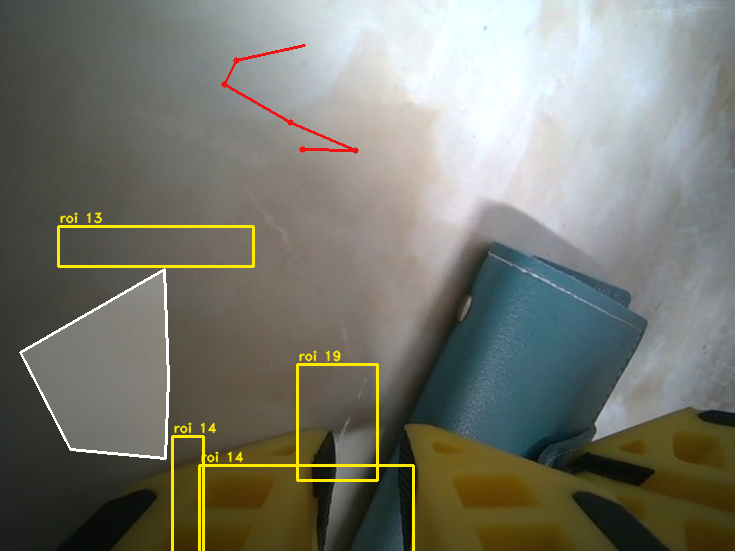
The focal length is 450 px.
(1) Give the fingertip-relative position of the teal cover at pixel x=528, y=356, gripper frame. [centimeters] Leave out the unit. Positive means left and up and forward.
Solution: (-3.6, 1.3, 1.3)
